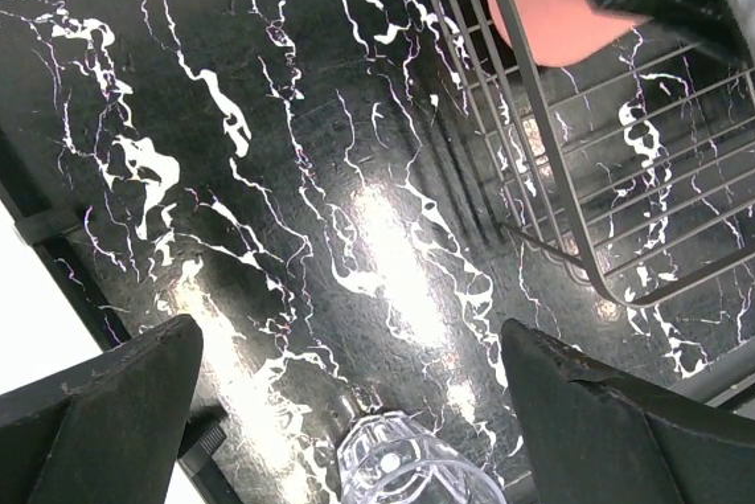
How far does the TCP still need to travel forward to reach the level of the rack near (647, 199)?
18.5 centimetres
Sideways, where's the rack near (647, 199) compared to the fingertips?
20.1 centimetres right
